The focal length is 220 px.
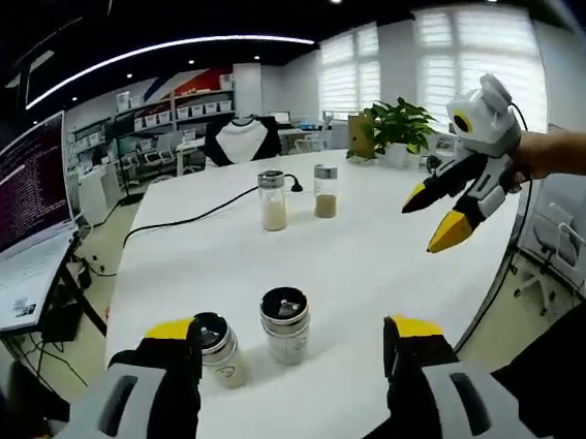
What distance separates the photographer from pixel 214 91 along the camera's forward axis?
4122 mm

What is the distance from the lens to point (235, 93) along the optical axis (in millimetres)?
4338

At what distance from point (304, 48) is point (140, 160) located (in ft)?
14.029

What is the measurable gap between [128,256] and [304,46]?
17.042 feet

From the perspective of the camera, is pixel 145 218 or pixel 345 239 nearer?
pixel 345 239

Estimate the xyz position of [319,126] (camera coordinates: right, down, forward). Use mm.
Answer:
(468, -1635, 3564)

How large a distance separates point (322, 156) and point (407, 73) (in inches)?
88.16

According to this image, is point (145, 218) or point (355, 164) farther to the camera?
point (355, 164)

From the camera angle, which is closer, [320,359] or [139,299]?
[320,359]

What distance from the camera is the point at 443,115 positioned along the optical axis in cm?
191.0

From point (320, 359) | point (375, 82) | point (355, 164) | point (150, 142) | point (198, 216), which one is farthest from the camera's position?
point (150, 142)

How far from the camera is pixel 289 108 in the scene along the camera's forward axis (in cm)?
496.8

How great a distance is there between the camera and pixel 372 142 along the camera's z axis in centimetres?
108.3

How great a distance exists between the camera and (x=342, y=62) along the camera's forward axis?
10.048ft

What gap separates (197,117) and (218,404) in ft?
16.952

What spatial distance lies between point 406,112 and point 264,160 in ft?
2.706

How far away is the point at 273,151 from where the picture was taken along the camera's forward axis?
50.41 inches

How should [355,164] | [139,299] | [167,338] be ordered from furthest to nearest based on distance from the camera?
[355,164]
[139,299]
[167,338]

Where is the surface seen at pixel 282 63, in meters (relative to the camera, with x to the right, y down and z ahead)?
(-0.276, -4.065, 4.608)

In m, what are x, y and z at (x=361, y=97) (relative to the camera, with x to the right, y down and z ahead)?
(1.102, -1.991, 3.024)

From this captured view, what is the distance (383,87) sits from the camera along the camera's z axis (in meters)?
2.535

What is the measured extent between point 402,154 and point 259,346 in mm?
1053

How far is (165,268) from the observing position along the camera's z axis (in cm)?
36.7
